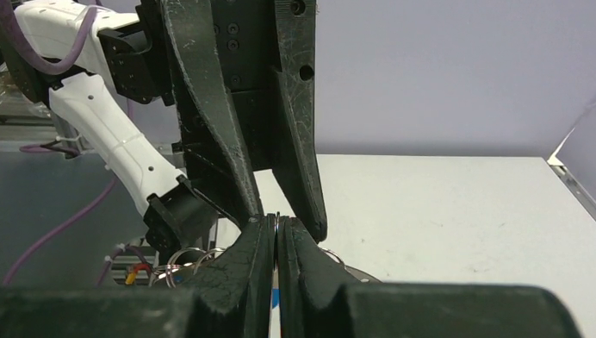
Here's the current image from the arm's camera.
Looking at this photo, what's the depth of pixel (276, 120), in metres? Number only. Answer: 0.19
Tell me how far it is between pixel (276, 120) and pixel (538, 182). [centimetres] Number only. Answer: 79
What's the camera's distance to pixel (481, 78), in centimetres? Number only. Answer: 72
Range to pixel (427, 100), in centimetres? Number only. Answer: 75
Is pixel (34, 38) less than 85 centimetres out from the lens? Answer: Yes
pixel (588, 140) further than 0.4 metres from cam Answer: Yes
